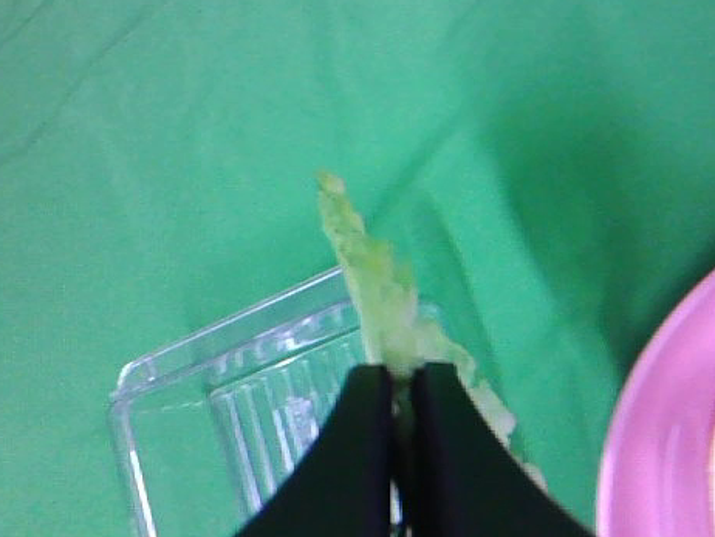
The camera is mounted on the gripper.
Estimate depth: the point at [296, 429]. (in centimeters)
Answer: ~32.5 cm
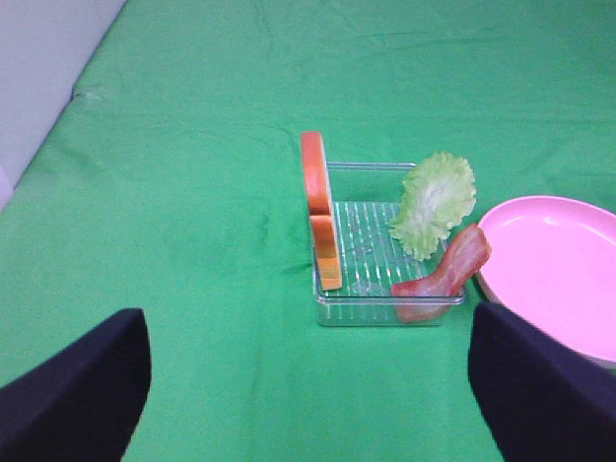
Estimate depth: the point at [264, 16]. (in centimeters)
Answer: ~92.1 cm
